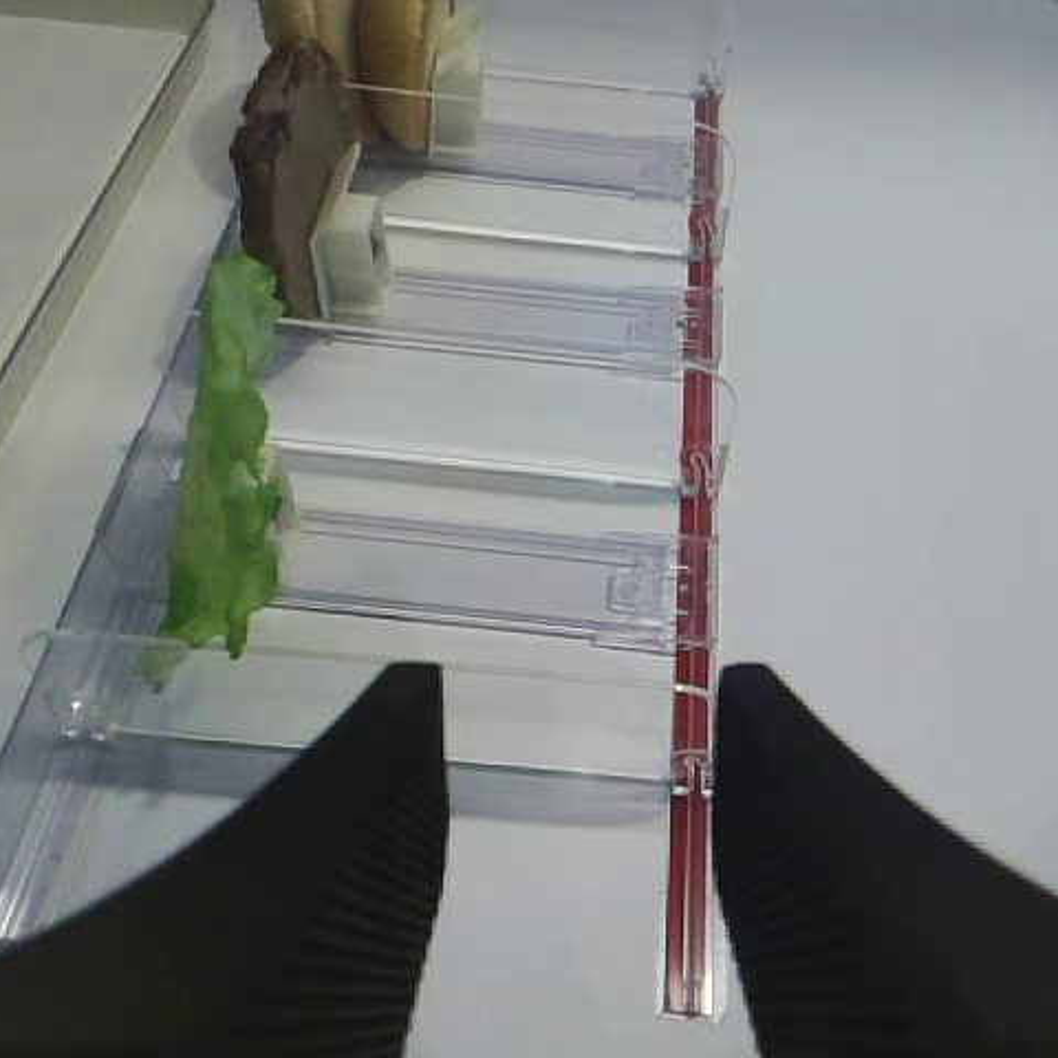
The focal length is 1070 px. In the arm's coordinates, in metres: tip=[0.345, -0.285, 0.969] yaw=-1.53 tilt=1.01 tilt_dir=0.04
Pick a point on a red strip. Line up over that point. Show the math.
Red strip: at (697, 574)
Spot straight below the gripper: (573, 1019)
Gap right in the image ≈ 0.038 m
Gap up in the image ≈ 0.129 m
Image right, in the arm's axes = (cos(yaw), sin(yaw)) = (cos(-1.53), sin(-1.53)) = (0.041, -0.999)
Image up, in the arm's axes = (-sin(yaw), cos(yaw)) = (0.999, 0.041)
Move = gap right × image right + gap up × image up = 0.038 × (0.041, -0.999) + 0.129 × (0.999, 0.041) = (0.130, -0.033) m
Target = tip + move = (0.345, -0.285) + (0.130, -0.033) = (0.475, -0.318) m
Length of the move = √(0.130² + (-0.033)²) = 0.134 m
Lined up before moving (within 0.02 m)? 0.134 ≥ 0.02, so no
